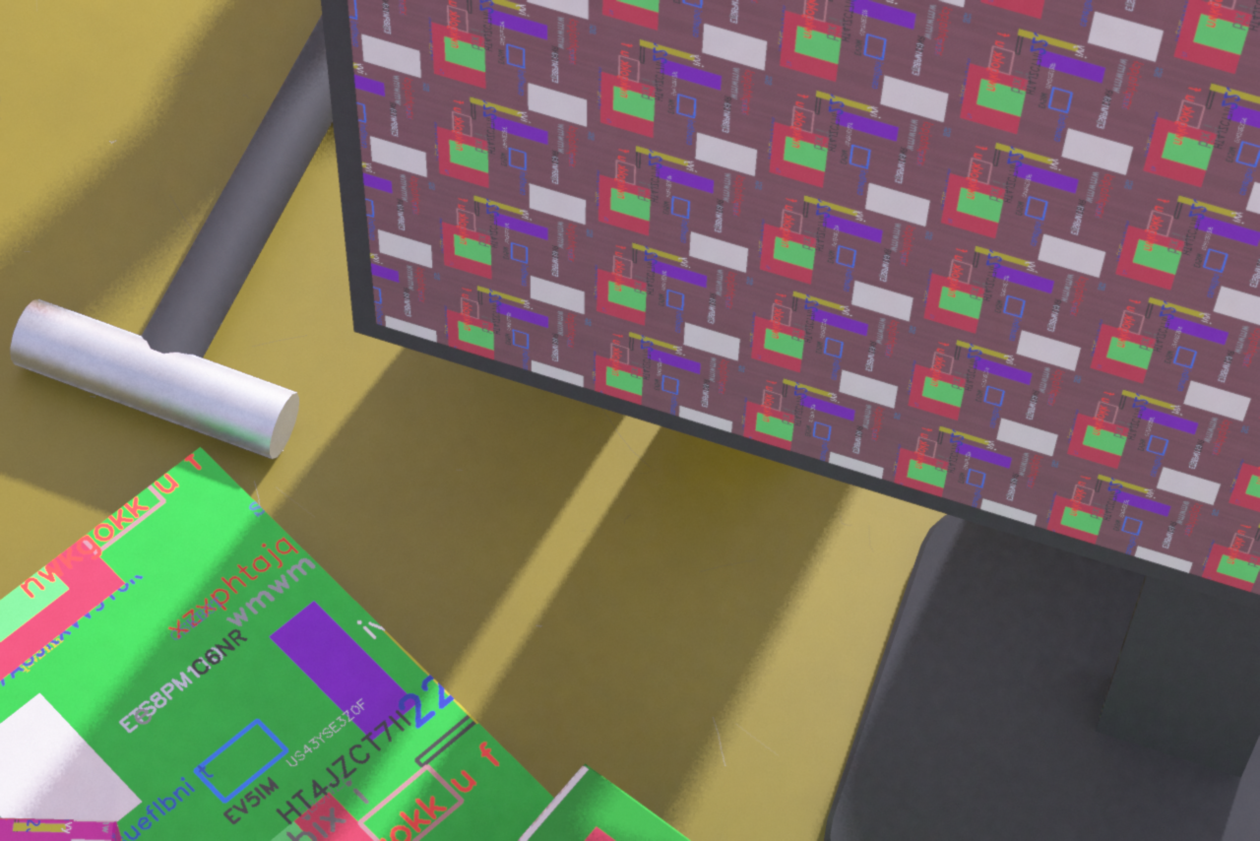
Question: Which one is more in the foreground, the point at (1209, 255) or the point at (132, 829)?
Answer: the point at (1209, 255)

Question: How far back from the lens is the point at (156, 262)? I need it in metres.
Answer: 1.3 m

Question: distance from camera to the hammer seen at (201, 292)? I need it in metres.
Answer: 1.3 m

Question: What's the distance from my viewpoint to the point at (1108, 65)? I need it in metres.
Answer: 0.9 m

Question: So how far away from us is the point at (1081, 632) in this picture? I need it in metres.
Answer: 1.2 m

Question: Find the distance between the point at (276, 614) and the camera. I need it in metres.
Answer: 1.2 m

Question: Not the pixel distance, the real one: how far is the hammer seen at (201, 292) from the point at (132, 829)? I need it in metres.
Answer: 0.2 m

